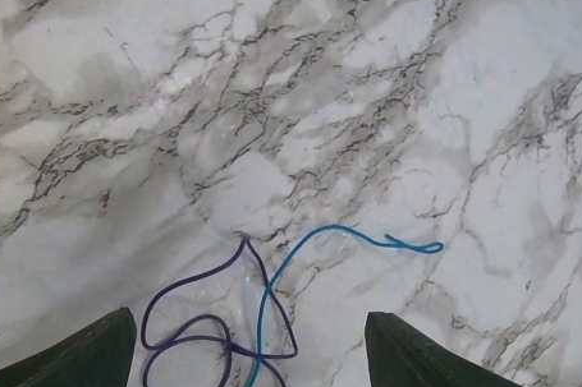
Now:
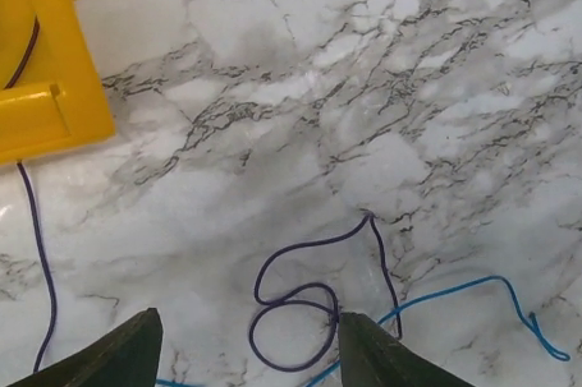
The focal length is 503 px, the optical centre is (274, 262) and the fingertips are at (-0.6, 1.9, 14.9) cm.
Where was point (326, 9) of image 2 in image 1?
[165, 35]
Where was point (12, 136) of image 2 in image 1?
out of view
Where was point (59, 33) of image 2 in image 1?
out of view
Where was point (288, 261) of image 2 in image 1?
[171, 298]
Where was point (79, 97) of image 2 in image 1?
out of view
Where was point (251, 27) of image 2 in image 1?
[87, 59]
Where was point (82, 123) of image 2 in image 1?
out of view
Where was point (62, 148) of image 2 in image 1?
out of view
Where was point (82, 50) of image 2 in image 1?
out of view
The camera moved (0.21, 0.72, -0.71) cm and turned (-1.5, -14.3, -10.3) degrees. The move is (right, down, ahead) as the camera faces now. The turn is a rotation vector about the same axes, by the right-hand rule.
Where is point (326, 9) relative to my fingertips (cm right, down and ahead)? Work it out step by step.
In image 1: (165, 35)
Lens distortion: small
With the camera's turn undone = (165, 35) rotated by (1.5, 14.3, 10.3) degrees = (334, 17)
Parallax in x = 334 - 326 = 8 px, too small to triangulate
Estimated depth ≈ 21.8 cm
Right of the camera = (x - centre x) * depth / focal length = (326 - 274) * 21.8 / 503 = 2.3 cm
Down from the camera = (y - centre y) * depth / focal length = (9 - 262) * 21.8 / 503 = -11.0 cm
From the fingertips = (right, down, depth) - fingertips = (2.3, -11.0, 21.8) - (-0.6, 1.9, 14.9) = (2.9, -12.9, 6.9) cm
Would closing now pinch that exact spot? no
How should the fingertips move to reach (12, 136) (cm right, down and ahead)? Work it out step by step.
In image 1: out of view, so can't triangulate
Estimated depth ≈ 16.7 cm
Right of the camera ≈ -8.8 cm
Down from the camera ≈ -4.3 cm
From the fingertips = (right, down, depth) - fingertips = (-8.8, -4.3, 16.7) - (-0.6, 1.9, 14.9) = (-8.2, -6.2, 1.8) cm
Would closing now pinch that exact spot? no
